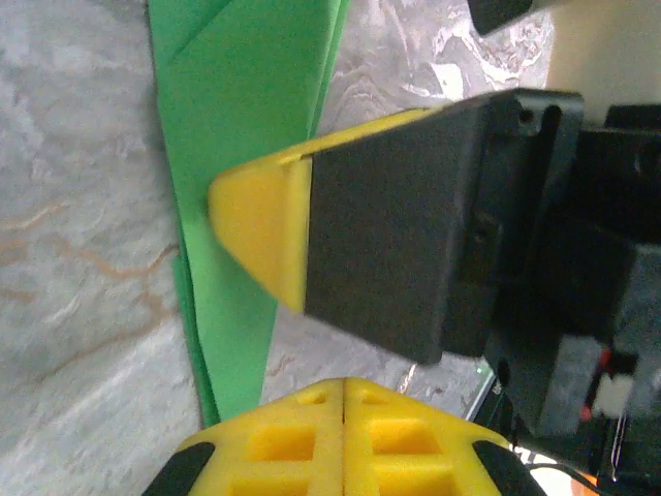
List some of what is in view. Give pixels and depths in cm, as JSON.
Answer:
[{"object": "paper", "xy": [238, 103], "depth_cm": 12.0}]

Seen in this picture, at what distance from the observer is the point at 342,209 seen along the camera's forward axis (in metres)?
0.08

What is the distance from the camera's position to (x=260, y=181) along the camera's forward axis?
89 mm

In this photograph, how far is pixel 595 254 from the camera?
0.07m

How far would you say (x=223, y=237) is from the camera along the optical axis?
106 mm

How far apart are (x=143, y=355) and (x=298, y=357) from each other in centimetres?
5.9

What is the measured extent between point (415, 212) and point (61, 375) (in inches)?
3.50

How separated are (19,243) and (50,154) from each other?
0.066 ft

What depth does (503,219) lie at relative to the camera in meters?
0.09

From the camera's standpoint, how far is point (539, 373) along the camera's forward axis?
8.3cm

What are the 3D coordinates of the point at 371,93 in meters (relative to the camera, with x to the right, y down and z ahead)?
(0.015, -0.064, 0.167)

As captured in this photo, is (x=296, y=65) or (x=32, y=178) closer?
(x=32, y=178)

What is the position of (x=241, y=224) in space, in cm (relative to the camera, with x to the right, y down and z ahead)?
(-2.3, -0.6, 9.8)

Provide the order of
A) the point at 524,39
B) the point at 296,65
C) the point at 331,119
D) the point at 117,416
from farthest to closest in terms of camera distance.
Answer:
the point at 524,39, the point at 331,119, the point at 296,65, the point at 117,416

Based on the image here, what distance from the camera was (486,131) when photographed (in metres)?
0.08

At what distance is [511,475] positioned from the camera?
5.4cm

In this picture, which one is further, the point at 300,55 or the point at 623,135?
the point at 300,55

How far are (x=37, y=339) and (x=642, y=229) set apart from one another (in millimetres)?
124
